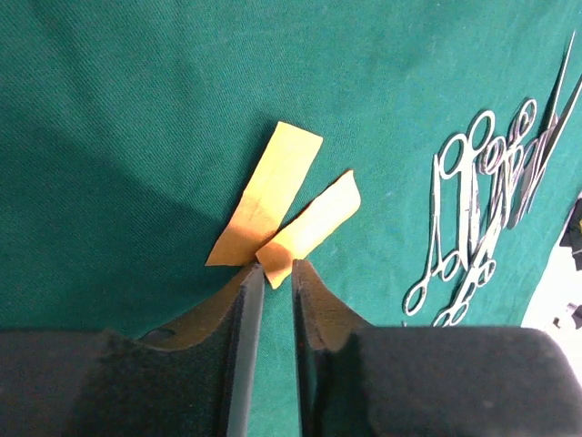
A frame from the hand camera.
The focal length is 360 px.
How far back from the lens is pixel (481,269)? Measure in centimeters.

I'd estimate 32.1 cm.

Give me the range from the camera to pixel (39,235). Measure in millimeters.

90 mm or so.

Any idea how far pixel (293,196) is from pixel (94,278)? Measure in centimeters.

7.4 cm or so.

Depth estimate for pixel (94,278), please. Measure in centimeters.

Somewhere near 10.4 cm.

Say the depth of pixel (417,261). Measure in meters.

The camera is 0.240 m from pixel (417,261).

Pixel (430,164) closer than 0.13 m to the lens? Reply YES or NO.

NO

